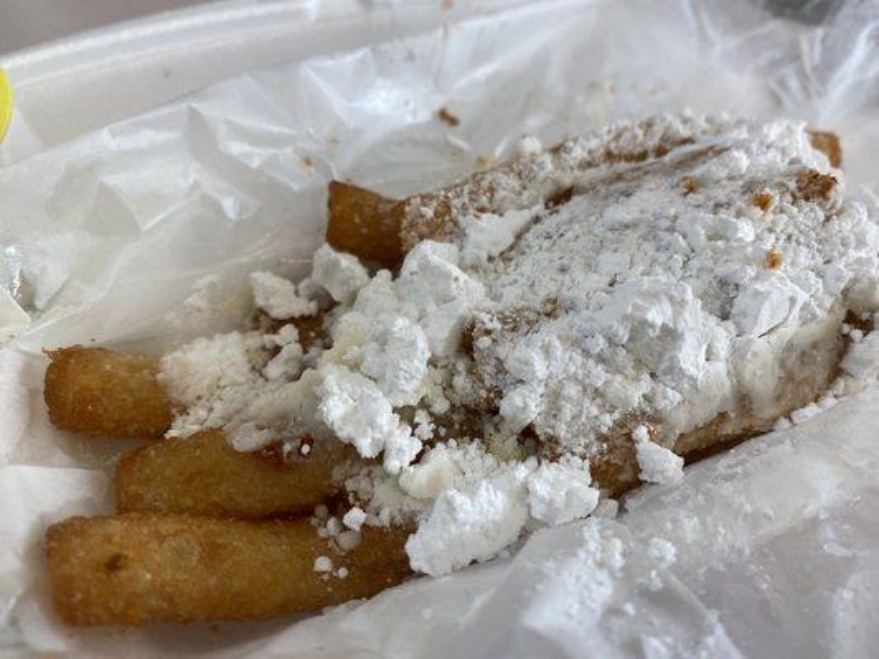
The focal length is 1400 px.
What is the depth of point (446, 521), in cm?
22.3
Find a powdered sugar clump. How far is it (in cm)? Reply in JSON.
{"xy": [279, 297], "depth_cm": 26.3}
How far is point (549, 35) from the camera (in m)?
0.310
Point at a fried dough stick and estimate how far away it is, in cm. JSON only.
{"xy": [436, 210], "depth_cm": 26.3}
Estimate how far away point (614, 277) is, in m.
0.241
